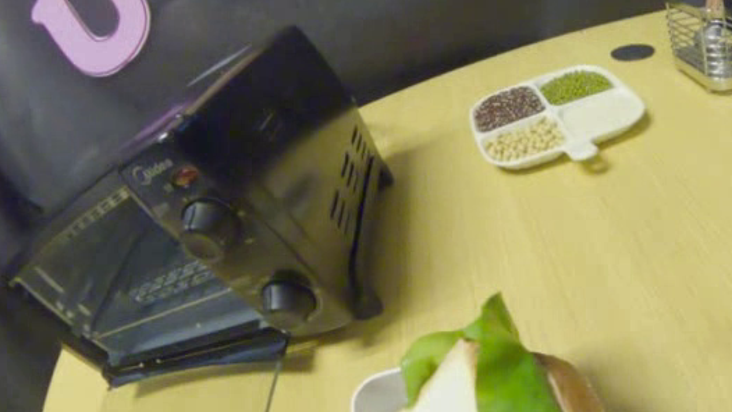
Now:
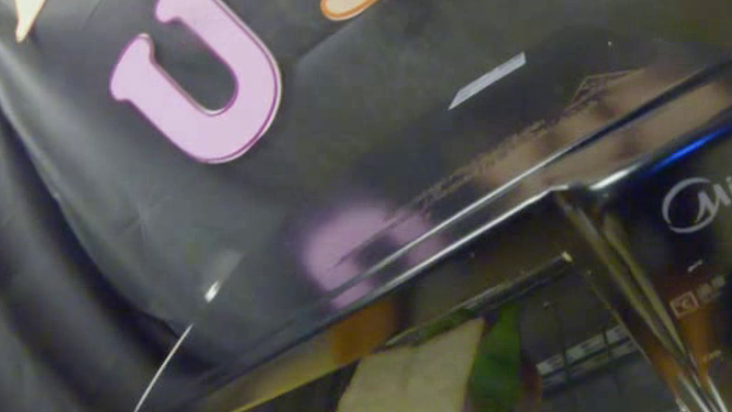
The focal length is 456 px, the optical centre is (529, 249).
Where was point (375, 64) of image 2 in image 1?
[217, 16]
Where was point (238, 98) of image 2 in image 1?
[118, 30]
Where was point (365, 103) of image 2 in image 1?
[206, 45]
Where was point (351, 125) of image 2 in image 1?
[194, 62]
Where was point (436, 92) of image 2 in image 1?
[256, 42]
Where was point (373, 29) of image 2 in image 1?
out of view
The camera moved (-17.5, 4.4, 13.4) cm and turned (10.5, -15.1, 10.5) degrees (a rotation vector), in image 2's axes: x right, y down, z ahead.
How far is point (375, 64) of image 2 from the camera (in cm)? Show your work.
Same point in image 1: (217, 16)
Lens distortion: too large to triangulate
Depth by eye ≈ 48.4 cm
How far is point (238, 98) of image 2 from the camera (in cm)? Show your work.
Same point in image 1: (118, 30)
Lens distortion: too large to triangulate
Depth by eye ≈ 49.0 cm
